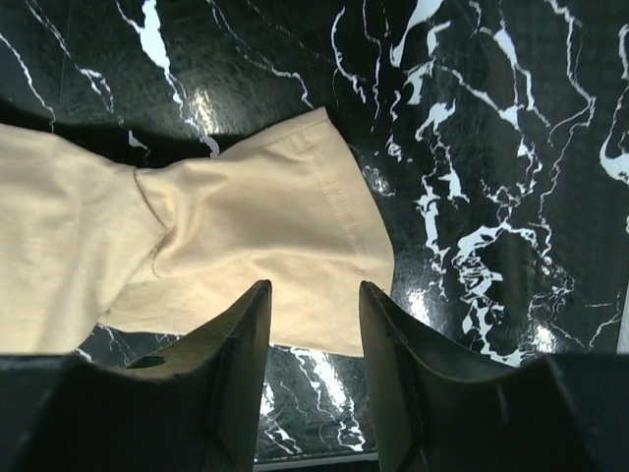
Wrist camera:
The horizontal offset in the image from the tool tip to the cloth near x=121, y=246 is 10.1 cm to the left.
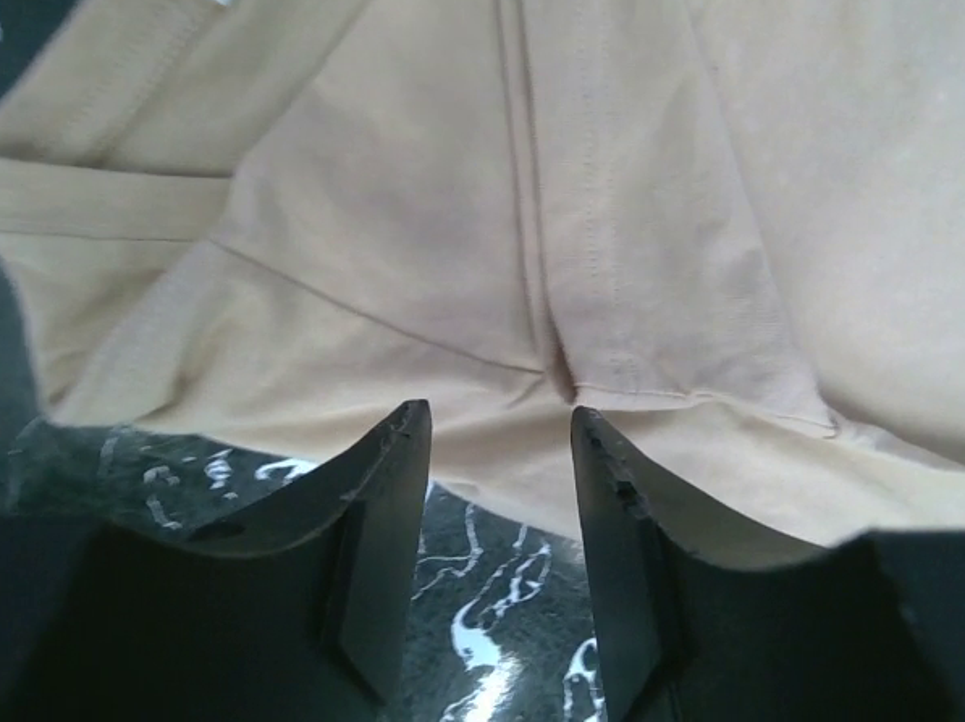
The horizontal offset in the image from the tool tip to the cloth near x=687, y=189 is 5.7 cm to the right.
